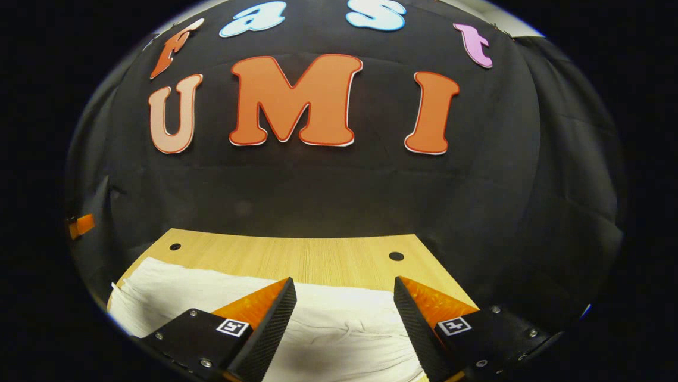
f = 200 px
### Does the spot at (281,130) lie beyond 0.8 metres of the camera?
no

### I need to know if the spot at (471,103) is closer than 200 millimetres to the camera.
no

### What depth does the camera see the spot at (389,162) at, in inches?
approx. 20.7 inches

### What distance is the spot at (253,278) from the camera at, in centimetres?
approx. 41.8 centimetres

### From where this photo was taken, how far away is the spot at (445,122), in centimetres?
approx. 47.6 centimetres

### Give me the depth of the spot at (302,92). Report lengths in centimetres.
approx. 39.7 centimetres

